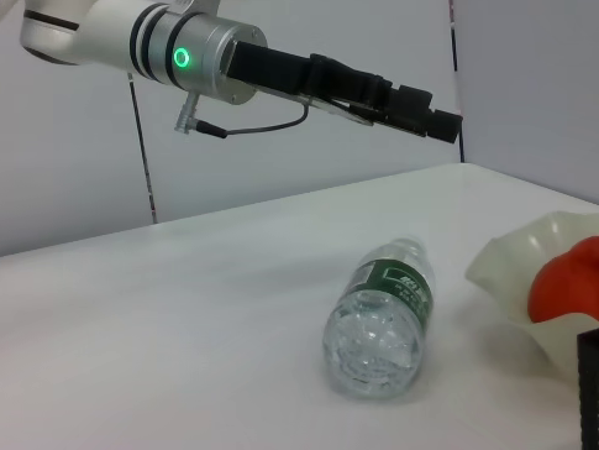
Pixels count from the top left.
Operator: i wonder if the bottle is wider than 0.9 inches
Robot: Yes.
